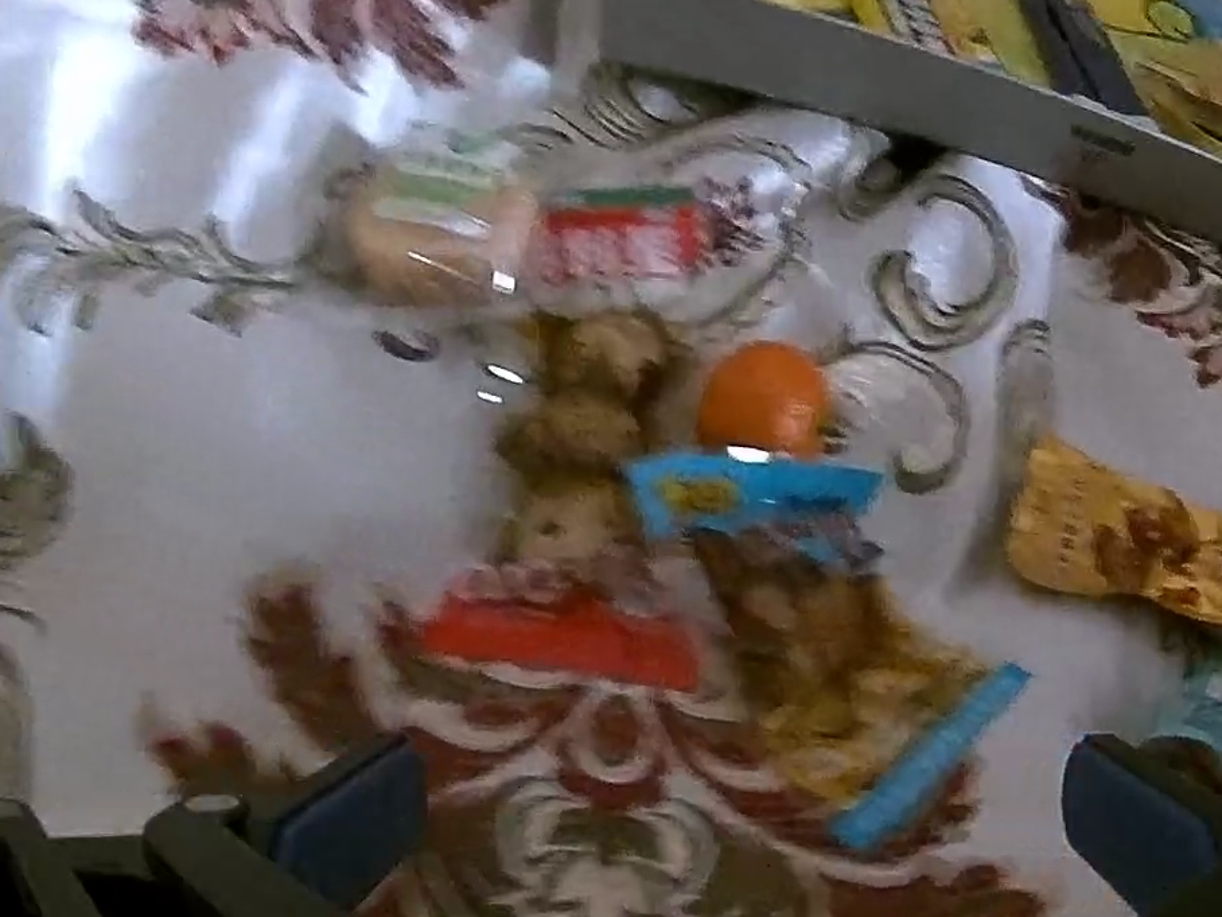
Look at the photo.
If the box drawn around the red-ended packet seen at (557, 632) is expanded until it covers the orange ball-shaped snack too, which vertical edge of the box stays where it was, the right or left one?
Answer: left
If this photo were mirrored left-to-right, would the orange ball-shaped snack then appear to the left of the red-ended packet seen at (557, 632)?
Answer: yes
